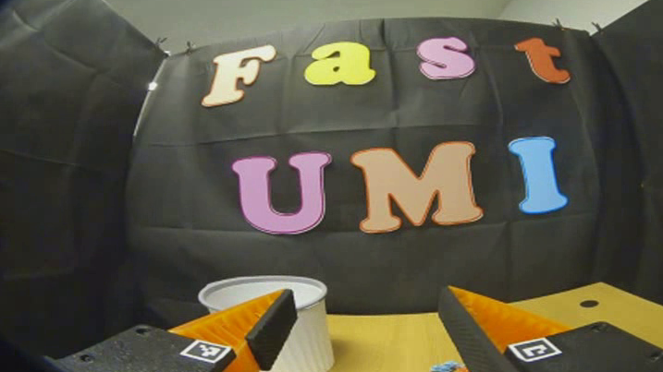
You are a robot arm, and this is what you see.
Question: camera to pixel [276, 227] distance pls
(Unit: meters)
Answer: 0.690

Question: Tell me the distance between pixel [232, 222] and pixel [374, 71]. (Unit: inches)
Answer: 22.2

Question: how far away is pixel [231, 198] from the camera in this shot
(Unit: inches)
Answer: 28.2

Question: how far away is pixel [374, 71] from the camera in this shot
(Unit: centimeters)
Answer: 68.1

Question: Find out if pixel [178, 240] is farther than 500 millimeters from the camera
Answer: yes

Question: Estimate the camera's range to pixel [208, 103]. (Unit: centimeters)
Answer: 76.8

